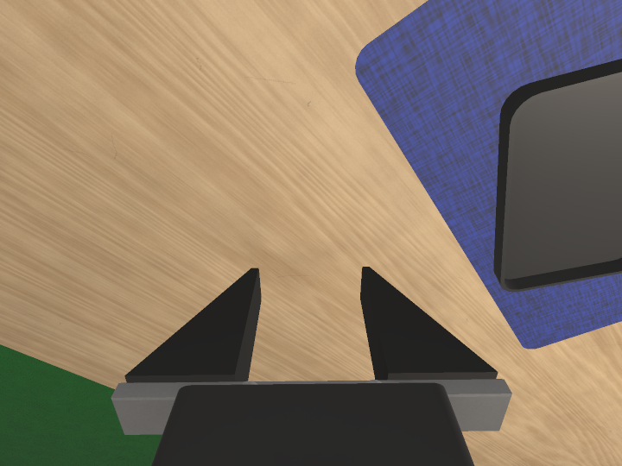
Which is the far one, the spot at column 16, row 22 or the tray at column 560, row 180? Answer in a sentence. The tray at column 560, row 180 sits farther back.
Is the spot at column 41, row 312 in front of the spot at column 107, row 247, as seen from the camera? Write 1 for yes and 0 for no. 0
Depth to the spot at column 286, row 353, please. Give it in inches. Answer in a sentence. It's about 14.3in away.
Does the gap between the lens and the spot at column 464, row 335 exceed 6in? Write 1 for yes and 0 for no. 1
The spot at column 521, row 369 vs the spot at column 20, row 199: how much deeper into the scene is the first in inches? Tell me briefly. 5.6in behind.
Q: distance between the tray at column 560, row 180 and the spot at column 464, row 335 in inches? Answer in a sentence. My estimate is 6.6in.
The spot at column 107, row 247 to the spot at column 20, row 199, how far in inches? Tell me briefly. approx 2.3in
